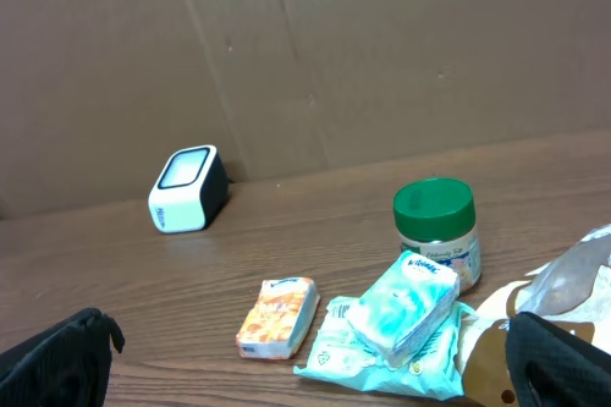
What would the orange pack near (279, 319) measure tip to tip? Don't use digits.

eight centimetres

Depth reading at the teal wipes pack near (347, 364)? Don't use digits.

twenty-eight centimetres

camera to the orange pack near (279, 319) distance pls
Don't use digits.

thirty-three centimetres

